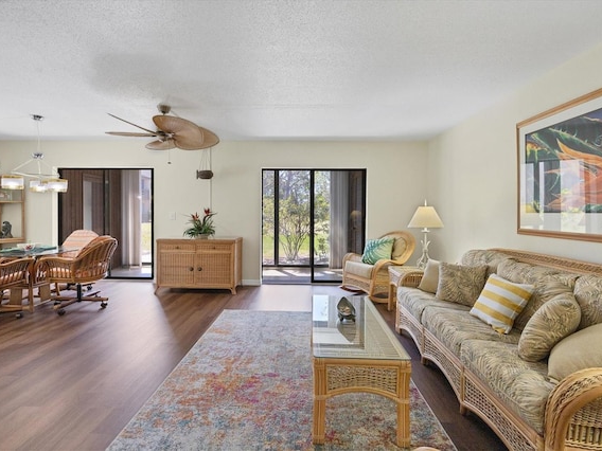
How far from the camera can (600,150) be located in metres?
2.28

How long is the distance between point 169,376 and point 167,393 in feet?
0.83

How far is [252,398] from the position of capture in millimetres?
2145

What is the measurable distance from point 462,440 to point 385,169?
4391 millimetres

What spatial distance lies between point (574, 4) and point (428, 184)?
3.68m

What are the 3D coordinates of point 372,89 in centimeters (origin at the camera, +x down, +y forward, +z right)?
(-135, 323, 71)

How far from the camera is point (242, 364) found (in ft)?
8.63

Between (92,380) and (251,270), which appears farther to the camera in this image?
(251,270)

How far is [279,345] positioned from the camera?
3.02m

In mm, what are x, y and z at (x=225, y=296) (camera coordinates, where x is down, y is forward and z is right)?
(1075, 4863, -1140)

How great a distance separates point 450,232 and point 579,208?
7.35ft

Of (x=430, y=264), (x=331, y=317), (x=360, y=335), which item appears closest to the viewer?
(x=360, y=335)

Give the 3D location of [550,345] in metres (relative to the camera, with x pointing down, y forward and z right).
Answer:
(0.65, 1.76, 1.35)

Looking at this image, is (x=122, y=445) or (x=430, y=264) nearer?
(x=122, y=445)

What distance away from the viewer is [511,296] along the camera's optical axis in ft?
7.55

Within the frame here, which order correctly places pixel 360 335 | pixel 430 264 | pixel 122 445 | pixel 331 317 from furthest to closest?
pixel 430 264
pixel 331 317
pixel 360 335
pixel 122 445

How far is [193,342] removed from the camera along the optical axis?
10.2 ft

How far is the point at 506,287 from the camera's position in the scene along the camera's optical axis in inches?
94.3

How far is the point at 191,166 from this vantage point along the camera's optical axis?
18.5ft

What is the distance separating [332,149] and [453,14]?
3.58 metres

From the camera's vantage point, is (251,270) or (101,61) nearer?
(101,61)

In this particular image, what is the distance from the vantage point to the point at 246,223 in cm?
566

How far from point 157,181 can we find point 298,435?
16.3ft
